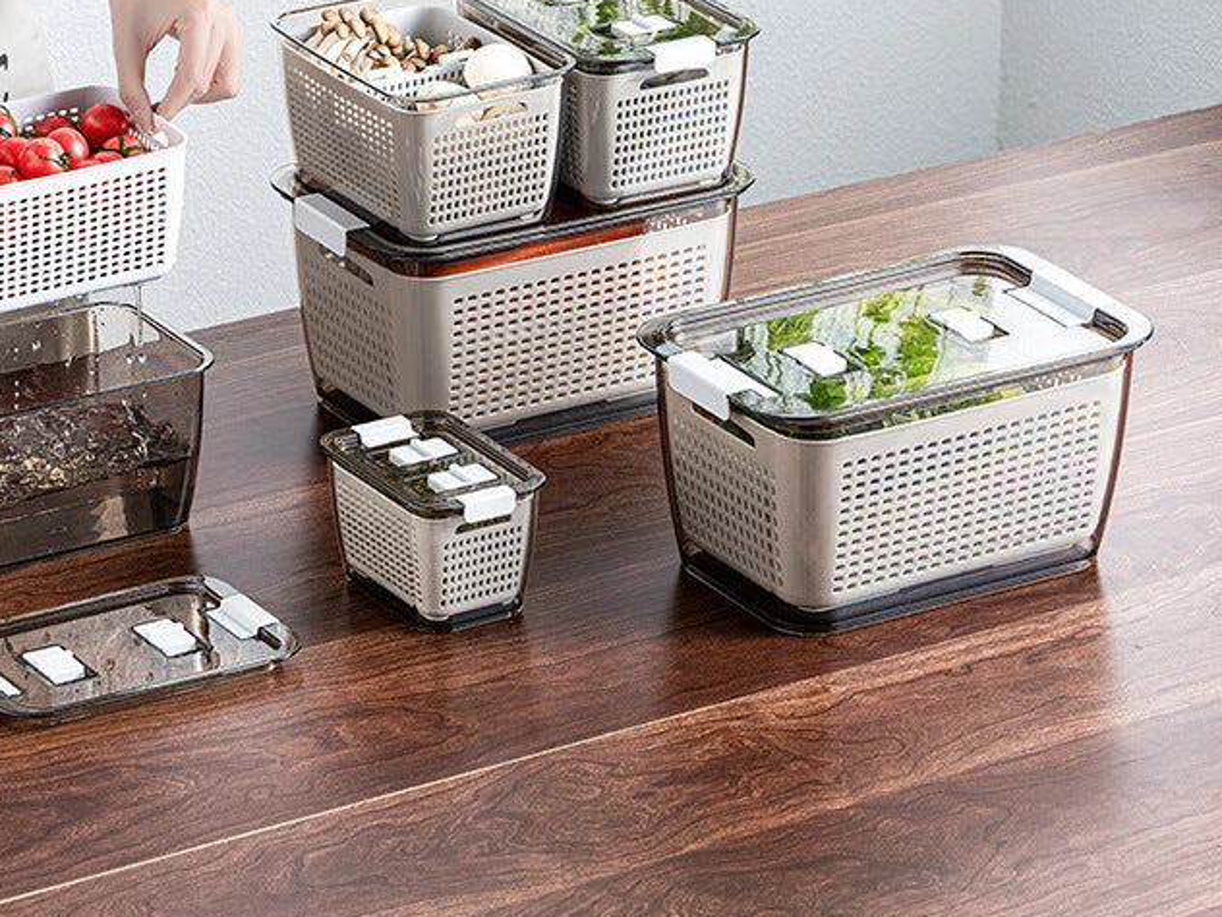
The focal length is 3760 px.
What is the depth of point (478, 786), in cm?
202.3
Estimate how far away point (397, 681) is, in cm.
212.1
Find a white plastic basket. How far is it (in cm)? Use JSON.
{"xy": [31, 221], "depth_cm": 217.1}
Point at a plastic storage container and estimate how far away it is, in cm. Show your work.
Position in the image: (892, 434)
Opposite edges: (671, 484), (1128, 380)
Size in the image = sqrt((1128 - 671)**2 + (484 - 380)**2) = 469 px
Actual size ~ 27.0 cm
Depth = focal length * actual size / size in the image = 3760 * 27.0 / 469 = 216.5 cm
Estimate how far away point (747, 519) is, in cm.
216.2
